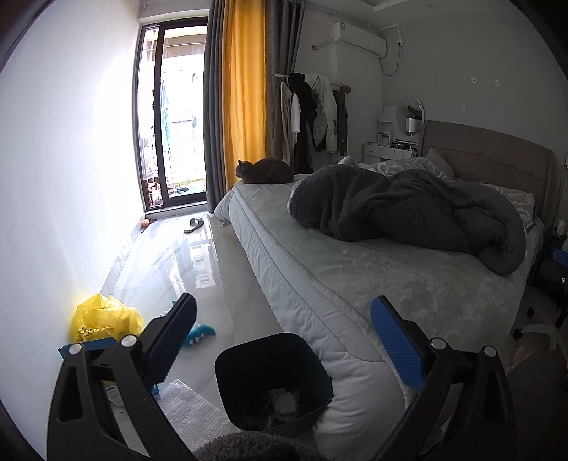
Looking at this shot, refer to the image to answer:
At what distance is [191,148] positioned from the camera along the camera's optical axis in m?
2.090

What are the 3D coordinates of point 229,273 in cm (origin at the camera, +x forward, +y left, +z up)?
(121.0, 30.5, -22.1)

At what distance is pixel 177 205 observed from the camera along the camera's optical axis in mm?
2174

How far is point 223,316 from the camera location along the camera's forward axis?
90.6 cm

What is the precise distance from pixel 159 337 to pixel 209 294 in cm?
104.6

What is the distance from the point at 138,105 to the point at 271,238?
2.192 m

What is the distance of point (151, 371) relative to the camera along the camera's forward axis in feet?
0.210

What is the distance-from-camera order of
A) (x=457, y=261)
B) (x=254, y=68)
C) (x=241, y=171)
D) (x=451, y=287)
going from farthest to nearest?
(x=254, y=68) → (x=241, y=171) → (x=457, y=261) → (x=451, y=287)

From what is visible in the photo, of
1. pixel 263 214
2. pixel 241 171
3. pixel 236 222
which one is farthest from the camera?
pixel 241 171

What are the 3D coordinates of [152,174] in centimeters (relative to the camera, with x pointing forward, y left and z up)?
(202.6, 142.8, 66.6)

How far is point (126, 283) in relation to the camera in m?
1.070

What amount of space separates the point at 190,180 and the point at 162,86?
1.157m

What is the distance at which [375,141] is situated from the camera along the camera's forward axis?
8.467ft

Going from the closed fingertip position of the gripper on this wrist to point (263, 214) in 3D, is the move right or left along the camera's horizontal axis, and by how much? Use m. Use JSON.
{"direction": "left", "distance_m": 0.073}

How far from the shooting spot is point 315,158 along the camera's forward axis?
2.468m

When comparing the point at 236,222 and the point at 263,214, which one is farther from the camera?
the point at 236,222

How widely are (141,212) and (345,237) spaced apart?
212.1 cm

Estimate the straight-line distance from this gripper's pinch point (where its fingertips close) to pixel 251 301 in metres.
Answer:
0.925

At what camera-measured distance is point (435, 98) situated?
163.5 cm

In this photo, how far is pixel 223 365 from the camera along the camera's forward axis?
0.432 metres

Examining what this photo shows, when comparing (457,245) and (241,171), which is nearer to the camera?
(457,245)

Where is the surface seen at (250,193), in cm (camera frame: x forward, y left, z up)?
(108.0, 16.4, 21.1)

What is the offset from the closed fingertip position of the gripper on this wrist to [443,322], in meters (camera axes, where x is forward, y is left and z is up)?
(0.149, -0.279, -0.116)

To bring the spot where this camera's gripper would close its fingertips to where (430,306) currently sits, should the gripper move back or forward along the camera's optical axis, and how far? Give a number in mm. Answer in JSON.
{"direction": "forward", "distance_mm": 187}

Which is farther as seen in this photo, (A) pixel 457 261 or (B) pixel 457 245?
(B) pixel 457 245

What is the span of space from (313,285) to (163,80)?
2481 mm

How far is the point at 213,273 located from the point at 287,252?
0.772 meters
